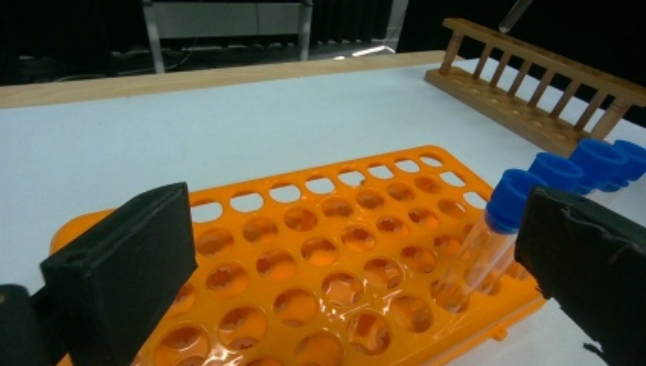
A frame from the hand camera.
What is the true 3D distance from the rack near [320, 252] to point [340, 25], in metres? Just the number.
2.525
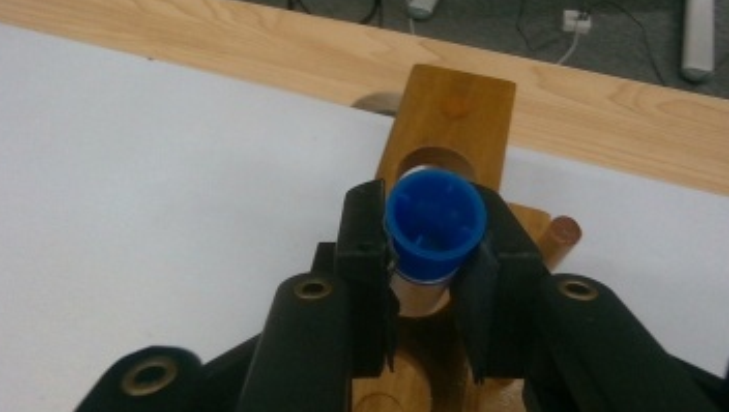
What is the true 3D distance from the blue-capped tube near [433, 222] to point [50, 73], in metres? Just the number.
0.294
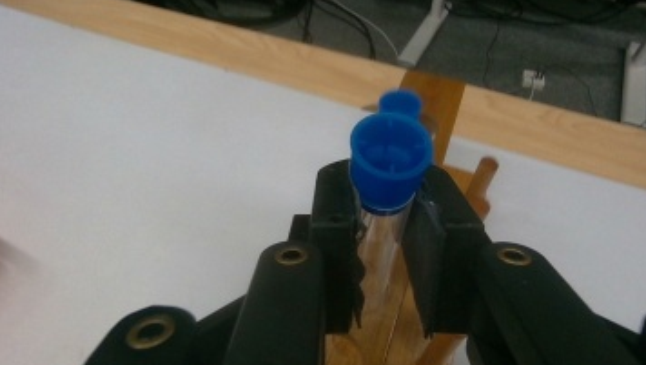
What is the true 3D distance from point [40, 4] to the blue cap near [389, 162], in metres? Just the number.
0.608
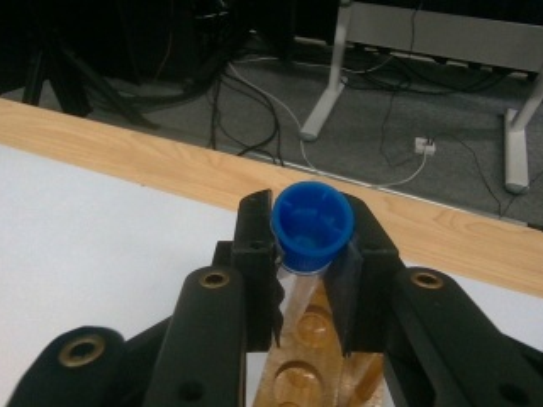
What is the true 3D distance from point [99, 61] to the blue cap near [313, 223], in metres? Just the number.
1.597
